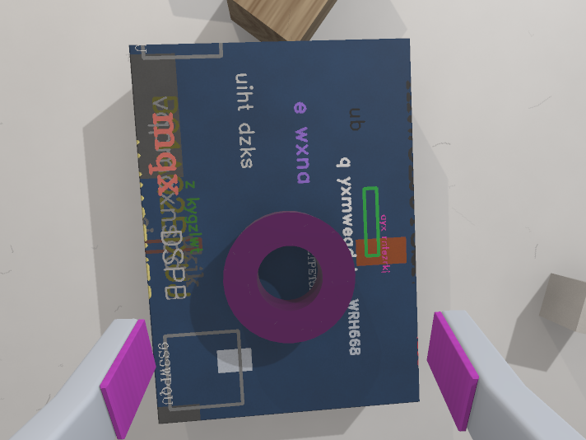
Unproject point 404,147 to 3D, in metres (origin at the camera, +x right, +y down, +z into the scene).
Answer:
(0.060, -0.039, 0.196)

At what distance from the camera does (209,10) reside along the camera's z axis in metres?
0.223

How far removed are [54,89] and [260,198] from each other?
0.146m

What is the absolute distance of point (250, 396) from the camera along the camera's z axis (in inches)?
7.85

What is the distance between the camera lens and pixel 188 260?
0.632ft

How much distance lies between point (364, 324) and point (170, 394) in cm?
11.1

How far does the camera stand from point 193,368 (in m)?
0.196

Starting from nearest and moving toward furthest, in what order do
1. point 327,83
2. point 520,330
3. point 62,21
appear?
1. point 327,83
2. point 62,21
3. point 520,330

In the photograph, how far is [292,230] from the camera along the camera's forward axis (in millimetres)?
176

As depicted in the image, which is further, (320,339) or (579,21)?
(579,21)

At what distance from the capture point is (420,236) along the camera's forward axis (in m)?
0.241

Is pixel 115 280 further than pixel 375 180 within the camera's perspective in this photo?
Yes

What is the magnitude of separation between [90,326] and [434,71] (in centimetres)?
27.3

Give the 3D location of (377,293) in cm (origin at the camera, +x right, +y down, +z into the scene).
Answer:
(4.6, 4.0, 20.0)

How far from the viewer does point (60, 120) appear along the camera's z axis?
0.222 m

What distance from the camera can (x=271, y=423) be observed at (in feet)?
0.796

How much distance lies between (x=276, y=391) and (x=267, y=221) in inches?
3.81

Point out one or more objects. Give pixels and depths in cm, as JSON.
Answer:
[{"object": "box", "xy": [251, 165], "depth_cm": 19.1}, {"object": "block", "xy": [567, 303], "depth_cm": 23.0}]
